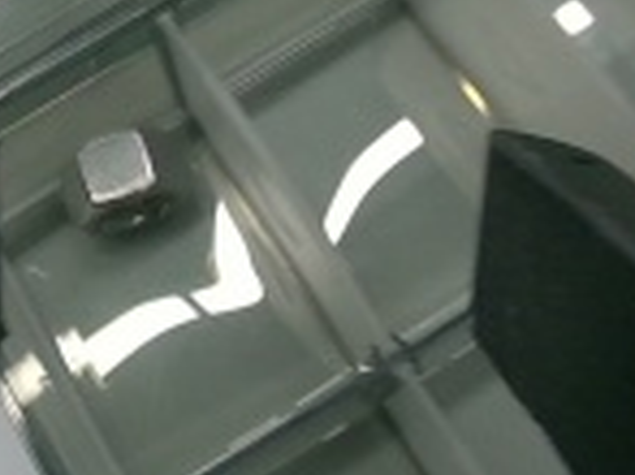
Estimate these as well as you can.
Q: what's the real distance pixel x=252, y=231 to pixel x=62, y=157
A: About 4.0 centimeters.
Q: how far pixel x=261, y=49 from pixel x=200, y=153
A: About 2.4 centimeters.
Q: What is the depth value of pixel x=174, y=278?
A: About 17.6 centimeters.
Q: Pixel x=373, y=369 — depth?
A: About 17.0 centimeters.
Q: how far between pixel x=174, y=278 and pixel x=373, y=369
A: About 3.9 centimeters.
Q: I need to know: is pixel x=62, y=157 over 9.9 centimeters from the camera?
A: Yes.
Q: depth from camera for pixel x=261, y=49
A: About 18.6 centimeters.
